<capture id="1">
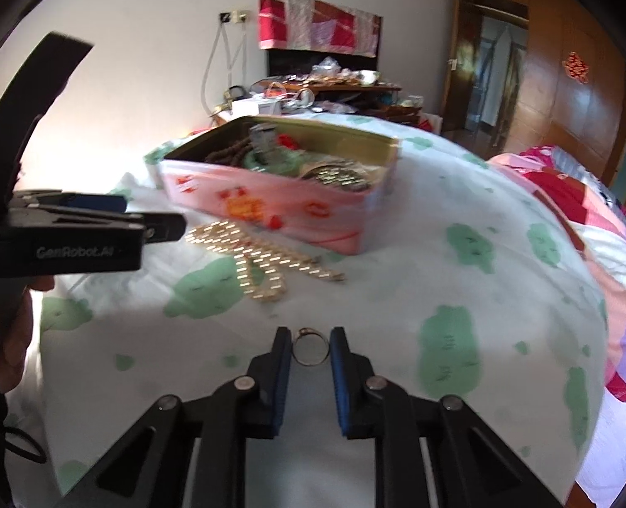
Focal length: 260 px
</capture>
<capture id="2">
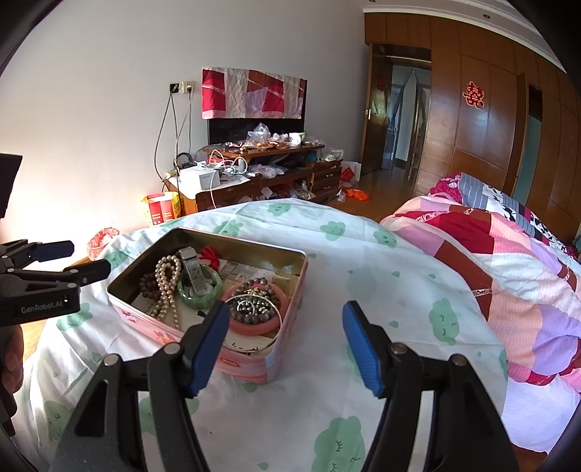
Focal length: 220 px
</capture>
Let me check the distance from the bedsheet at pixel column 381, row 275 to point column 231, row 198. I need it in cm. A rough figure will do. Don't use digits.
One hundred ten centimetres
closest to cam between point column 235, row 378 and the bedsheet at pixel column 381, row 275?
Point column 235, row 378
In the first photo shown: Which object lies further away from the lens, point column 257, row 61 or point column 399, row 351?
Point column 257, row 61
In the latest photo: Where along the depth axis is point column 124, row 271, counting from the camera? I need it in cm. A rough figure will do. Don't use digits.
Twenty-one centimetres
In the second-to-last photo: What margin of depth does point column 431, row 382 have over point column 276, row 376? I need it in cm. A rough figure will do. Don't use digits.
Three centimetres
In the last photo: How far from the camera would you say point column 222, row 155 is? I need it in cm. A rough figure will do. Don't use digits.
One hundred twenty-eight centimetres
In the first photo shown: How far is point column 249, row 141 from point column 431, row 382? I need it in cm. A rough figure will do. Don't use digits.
Twenty-nine centimetres
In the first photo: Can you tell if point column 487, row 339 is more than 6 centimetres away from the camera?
Yes
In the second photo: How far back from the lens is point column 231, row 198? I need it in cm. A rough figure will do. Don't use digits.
One hundred twenty-four centimetres
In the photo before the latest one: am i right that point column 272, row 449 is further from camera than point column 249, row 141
No
